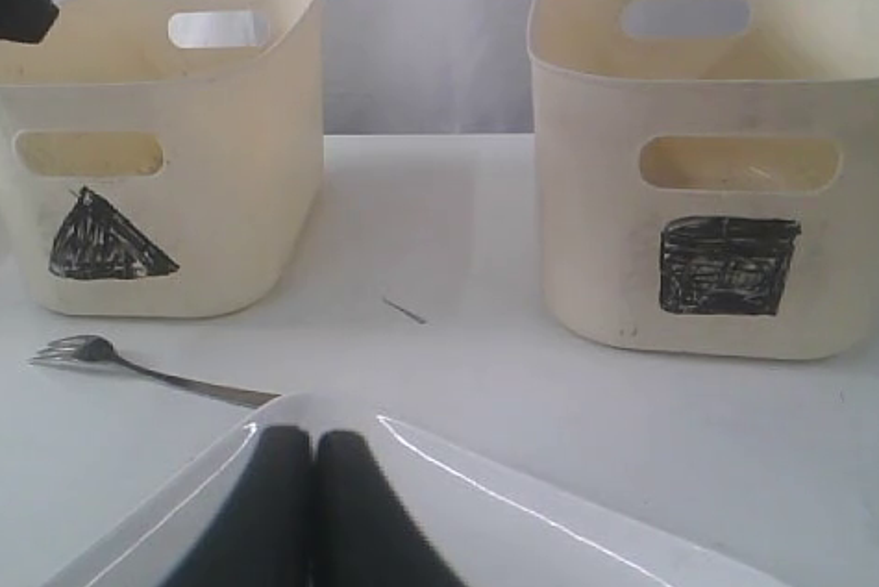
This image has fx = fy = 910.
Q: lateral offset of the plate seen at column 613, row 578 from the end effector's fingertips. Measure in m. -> right: 0.111 m
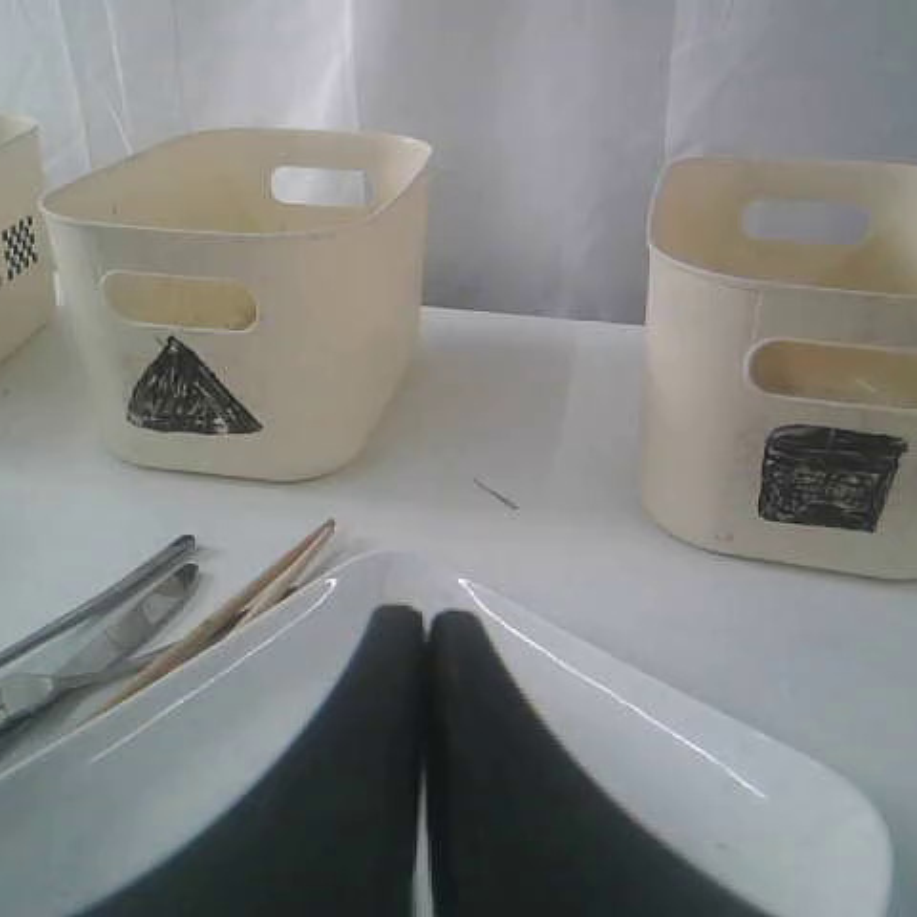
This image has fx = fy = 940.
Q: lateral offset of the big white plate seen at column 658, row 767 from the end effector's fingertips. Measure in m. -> right: 0.086 m
